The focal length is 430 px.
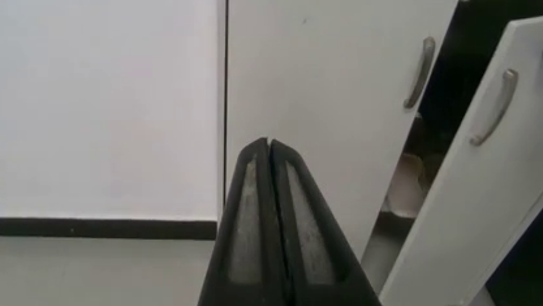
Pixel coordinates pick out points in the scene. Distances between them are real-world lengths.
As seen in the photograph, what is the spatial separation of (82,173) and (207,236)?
1.271ft

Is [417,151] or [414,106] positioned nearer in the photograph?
[414,106]

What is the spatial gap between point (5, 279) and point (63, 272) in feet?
0.496

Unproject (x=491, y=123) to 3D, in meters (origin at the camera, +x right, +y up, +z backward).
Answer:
(0.286, 0.039, -0.589)

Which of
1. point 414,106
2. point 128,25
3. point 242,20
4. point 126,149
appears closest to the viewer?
point 242,20

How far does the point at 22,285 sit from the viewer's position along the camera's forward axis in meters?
1.068

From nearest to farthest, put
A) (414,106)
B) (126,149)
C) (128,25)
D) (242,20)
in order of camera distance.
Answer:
1. (242,20)
2. (414,106)
3. (128,25)
4. (126,149)

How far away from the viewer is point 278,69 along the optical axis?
0.568 m

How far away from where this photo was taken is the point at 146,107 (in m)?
0.951

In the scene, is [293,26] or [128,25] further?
[128,25]

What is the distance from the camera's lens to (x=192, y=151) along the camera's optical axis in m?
1.039

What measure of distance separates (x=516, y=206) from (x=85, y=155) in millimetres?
921

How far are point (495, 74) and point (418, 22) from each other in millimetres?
108

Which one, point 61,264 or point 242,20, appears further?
point 61,264

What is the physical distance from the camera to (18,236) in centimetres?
116.8

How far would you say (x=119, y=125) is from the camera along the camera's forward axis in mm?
976

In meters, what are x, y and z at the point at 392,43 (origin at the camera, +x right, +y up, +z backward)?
(0.151, 0.138, -0.563)

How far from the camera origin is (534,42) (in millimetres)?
519

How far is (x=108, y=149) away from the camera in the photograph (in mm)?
1015

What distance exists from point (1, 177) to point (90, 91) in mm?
385

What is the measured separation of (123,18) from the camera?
32.41 inches

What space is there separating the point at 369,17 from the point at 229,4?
170 millimetres

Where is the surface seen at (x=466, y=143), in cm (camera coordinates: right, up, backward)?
(25.8, 1.1, -59.6)
